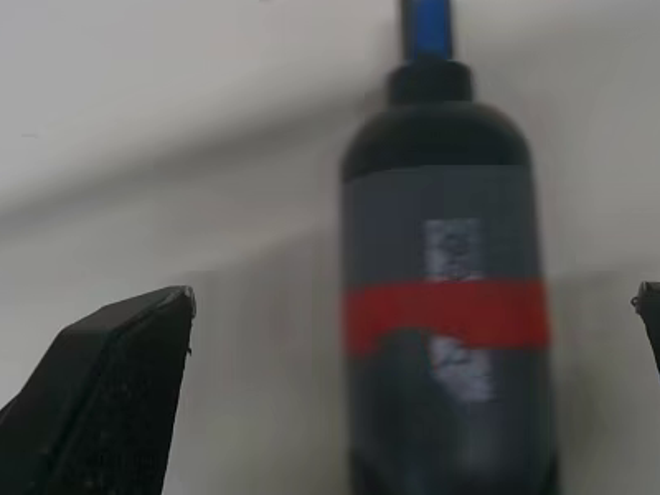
- If you stretched a string from the spot at pixel (185, 198) straight to the spot at pixel (231, 150), how long would it be? Answer in a sentence.
- Between the spot at pixel (185, 198) and the spot at pixel (231, 150), the distance is 1.3 centimetres.
- Tell me which of the spot at pixel (185, 198) and the spot at pixel (353, 446) is more distant from the lens. Answer in a sentence.
- Out of the spot at pixel (185, 198) and the spot at pixel (353, 446), the one further from the camera is the spot at pixel (185, 198).
- Which is closer: the spot at pixel (403, 443), the spot at pixel (231, 150)? Answer in a sentence.
- From the camera's viewpoint, the closer of the spot at pixel (403, 443) and the spot at pixel (231, 150) is the spot at pixel (403, 443).
- distance from the spot at pixel (249, 157) to the spot at pixel (403, 443)? Answer in a sentence.
- The spot at pixel (403, 443) lies at a distance from the spot at pixel (249, 157) of about 6.5 centimetres.
- Determine whether the spot at pixel (482, 147) is located at a distance greater than 30 centimetres from the camera.
- no
